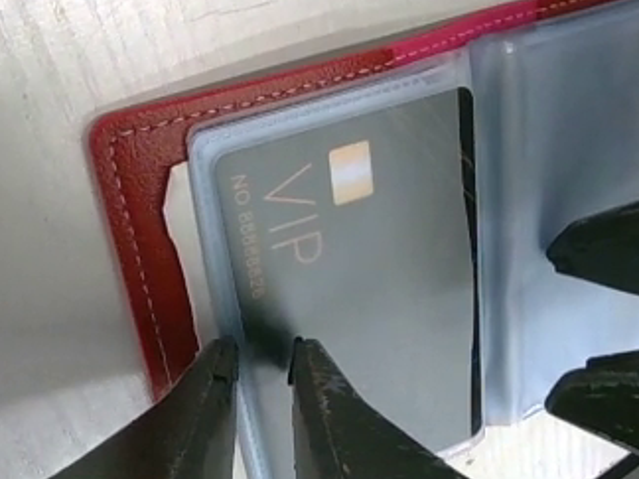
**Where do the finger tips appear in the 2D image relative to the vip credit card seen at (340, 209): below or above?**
below

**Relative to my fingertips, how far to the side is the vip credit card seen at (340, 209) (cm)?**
right: 1.6 cm

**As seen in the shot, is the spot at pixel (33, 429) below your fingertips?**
yes

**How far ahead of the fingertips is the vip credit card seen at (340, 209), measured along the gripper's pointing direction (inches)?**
~0.9 in

